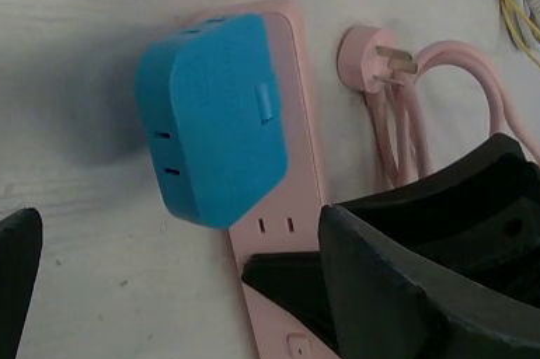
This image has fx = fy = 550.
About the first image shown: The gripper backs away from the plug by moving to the left.
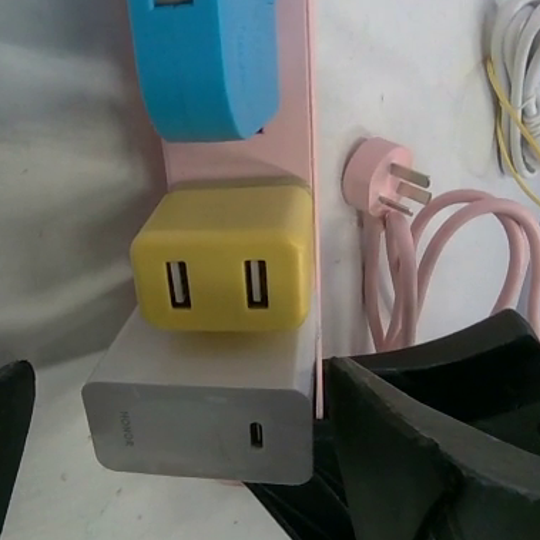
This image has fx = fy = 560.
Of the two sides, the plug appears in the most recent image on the right.
